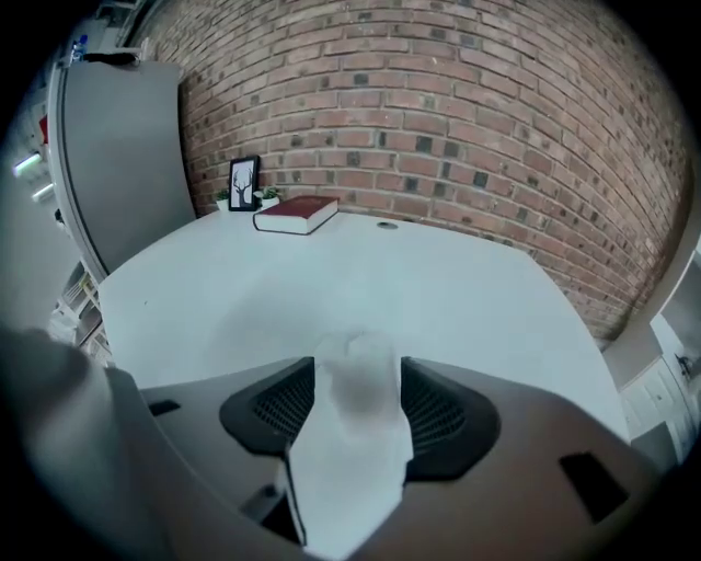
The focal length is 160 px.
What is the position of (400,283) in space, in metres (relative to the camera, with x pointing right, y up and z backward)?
(0.070, -0.002, -0.249)

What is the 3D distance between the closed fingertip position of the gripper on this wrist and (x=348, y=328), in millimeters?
76

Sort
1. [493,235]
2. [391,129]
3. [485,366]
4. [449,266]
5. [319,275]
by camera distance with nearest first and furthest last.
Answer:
[485,366] < [319,275] < [449,266] < [391,129] < [493,235]

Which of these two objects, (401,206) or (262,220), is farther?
(401,206)

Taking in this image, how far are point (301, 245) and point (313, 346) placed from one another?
225 mm

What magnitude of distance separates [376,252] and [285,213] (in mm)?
237

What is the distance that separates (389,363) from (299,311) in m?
0.121

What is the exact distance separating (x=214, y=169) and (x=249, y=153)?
236 millimetres

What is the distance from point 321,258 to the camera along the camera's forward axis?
0.962 feet

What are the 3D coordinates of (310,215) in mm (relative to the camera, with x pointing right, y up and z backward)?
(-96, 147, -347)

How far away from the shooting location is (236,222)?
17.39 inches

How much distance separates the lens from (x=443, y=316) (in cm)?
20.0

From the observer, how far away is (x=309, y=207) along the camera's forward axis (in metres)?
0.394

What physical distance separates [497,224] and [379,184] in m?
0.392

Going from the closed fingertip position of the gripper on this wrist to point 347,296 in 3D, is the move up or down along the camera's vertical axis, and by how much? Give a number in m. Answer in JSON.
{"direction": "up", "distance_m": 0.034}

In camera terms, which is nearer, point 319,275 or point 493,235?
point 319,275

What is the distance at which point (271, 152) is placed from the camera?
1.472 ft

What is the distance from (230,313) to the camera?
18.4 cm

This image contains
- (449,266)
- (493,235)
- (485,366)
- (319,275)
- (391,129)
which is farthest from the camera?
(493,235)

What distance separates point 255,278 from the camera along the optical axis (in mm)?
240

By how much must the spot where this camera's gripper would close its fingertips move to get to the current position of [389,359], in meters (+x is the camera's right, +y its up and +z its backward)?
(0.037, -0.013, -0.025)

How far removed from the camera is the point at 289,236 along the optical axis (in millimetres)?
360

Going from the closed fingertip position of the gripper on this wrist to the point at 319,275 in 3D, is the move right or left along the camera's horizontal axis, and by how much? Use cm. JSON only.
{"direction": "left", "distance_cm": 4.7}

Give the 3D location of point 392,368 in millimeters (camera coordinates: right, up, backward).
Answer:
(32, -72, -127)

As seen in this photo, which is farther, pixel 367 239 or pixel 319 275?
pixel 367 239

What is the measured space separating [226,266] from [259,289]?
0.114 meters

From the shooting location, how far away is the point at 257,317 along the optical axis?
0.185 m
